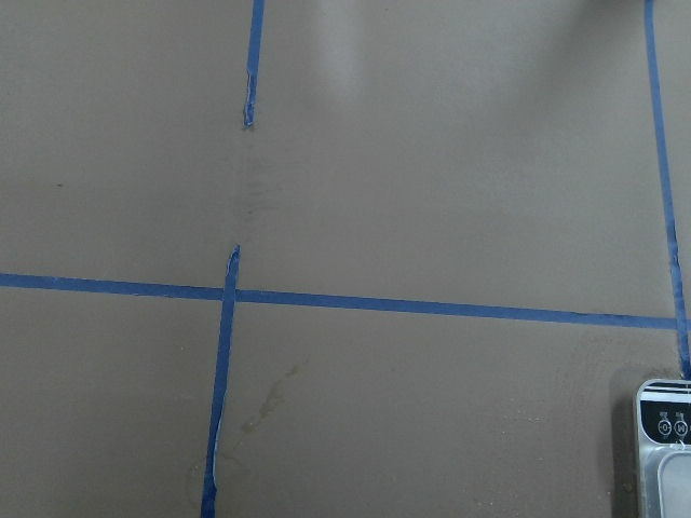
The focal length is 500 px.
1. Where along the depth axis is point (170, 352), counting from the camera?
About 39.2 centimeters
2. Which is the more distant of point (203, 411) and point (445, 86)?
Point (445, 86)
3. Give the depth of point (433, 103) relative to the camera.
About 46.8 centimeters
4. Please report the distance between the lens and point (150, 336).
About 39.3 centimeters
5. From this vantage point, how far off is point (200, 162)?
About 42.7 centimeters
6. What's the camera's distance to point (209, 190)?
About 42.3 centimeters
